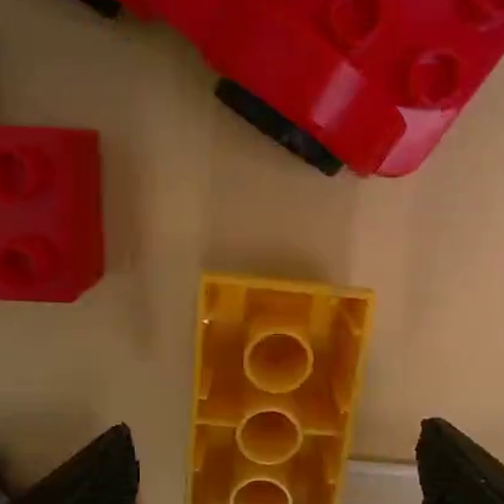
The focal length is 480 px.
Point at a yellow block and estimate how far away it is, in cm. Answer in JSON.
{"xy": [269, 435], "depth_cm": 9.9}
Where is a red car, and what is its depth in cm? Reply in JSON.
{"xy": [363, 71], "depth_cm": 7.7}
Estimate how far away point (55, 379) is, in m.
0.118
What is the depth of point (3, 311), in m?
0.113
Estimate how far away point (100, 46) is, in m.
0.098
